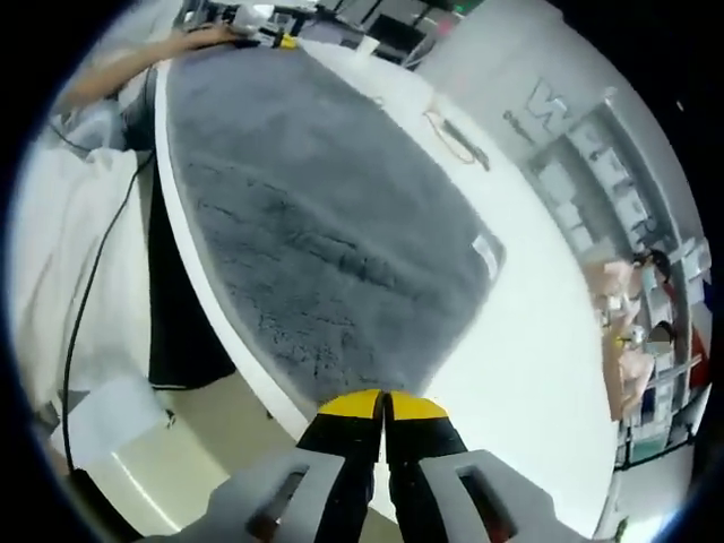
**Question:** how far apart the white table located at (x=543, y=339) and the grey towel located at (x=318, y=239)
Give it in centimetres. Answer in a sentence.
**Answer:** The straight-line distance between the white table located at (x=543, y=339) and the grey towel located at (x=318, y=239) is 35.1 centimetres.

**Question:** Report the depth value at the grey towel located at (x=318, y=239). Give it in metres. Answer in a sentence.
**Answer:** The grey towel located at (x=318, y=239) has a depth from the camera of 0.160 metres.

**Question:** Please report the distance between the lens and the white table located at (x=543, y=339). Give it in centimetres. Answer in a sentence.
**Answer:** From where the picture was taken, the white table located at (x=543, y=339) is about 29.9 centimetres away.

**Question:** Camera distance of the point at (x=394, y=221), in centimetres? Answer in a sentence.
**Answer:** The point at (x=394, y=221) is at a depth of 20.9 centimetres.

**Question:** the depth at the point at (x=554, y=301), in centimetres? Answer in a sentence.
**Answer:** The range from the camera to the point at (x=554, y=301) is 39.8 centimetres.

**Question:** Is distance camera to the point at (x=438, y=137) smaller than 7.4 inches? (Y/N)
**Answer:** N.

